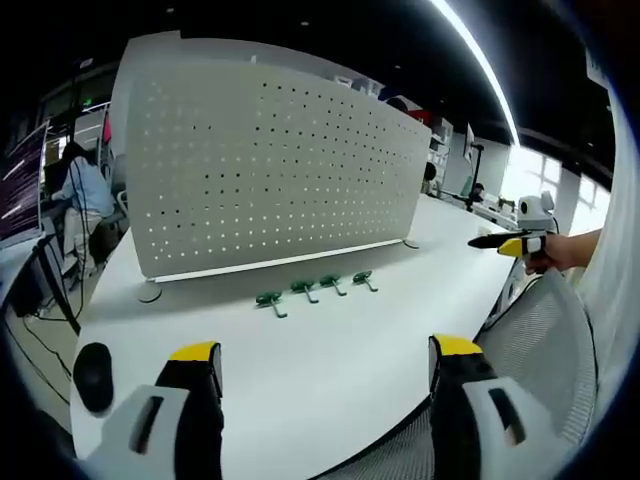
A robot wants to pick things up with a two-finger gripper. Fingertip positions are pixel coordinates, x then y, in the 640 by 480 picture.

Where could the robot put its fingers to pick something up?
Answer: [[319, 275], [340, 289]]

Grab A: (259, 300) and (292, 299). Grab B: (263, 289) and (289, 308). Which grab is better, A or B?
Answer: B

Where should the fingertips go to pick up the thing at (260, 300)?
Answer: [[245, 304], [292, 296]]

